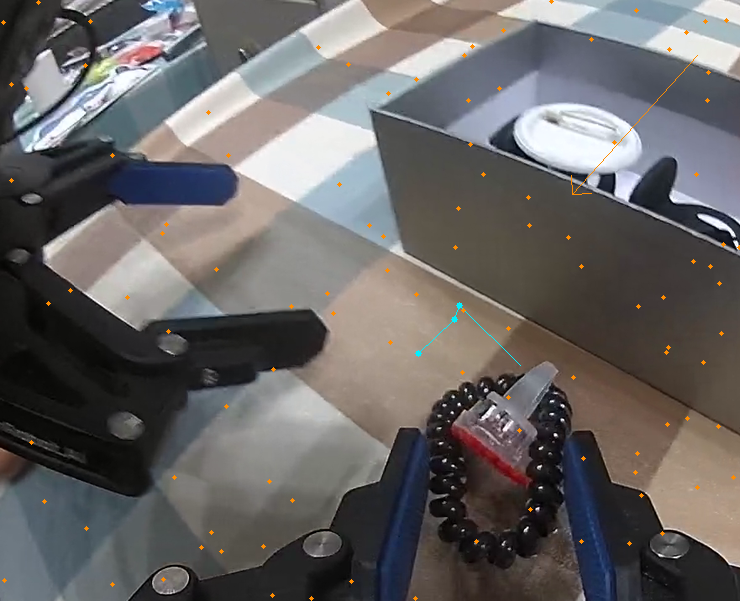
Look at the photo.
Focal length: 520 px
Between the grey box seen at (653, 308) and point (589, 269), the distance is 21mm.
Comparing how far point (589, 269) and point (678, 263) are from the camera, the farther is point (589, 269).
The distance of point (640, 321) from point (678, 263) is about 28mm.
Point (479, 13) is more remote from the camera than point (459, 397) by 233mm.
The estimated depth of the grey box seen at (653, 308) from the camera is 121mm.
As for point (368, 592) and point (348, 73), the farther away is point (348, 73).
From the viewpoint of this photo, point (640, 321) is 129mm away.
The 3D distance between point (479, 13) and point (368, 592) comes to 427mm.
